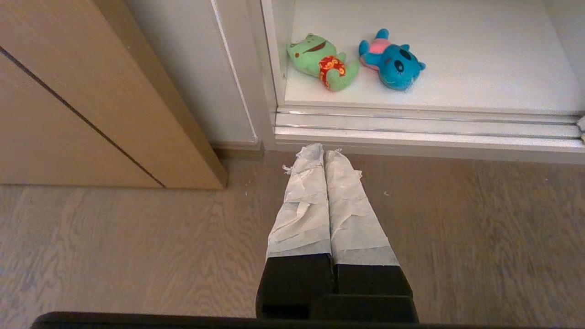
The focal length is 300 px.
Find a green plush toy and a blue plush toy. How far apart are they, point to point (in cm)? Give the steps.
Green plush toy: pixel (317, 61), depth ≈ 75.3 cm
Blue plush toy: pixel (389, 57), depth ≈ 72.8 cm
Difference in the image plane ≈ 17.3 cm
Depth difference = 75.3 - 72.8 = 2.5 cm
Straight-line distance = √(difference in the image plane² + depth difference²) = √(17.3² + 2.5²) = 17.5 cm
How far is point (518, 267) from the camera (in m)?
0.66
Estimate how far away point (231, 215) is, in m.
0.75
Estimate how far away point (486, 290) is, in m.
0.65
